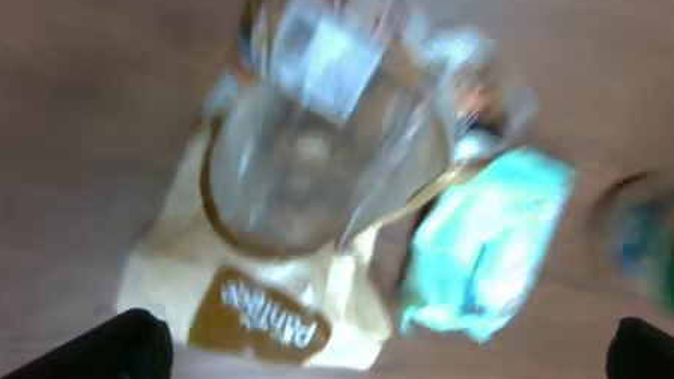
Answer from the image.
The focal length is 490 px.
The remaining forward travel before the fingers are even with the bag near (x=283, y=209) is 15 cm.
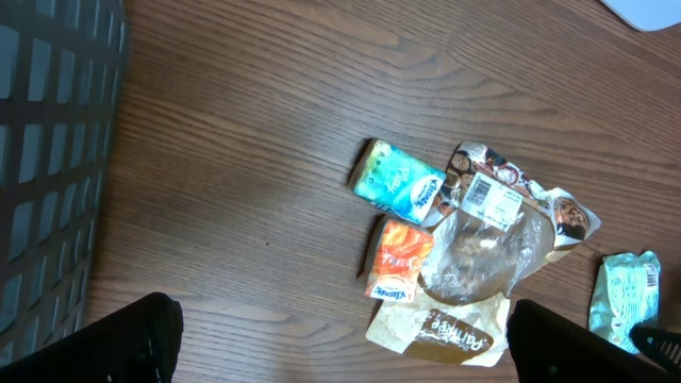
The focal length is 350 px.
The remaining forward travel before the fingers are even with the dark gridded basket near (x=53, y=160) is 10 cm.
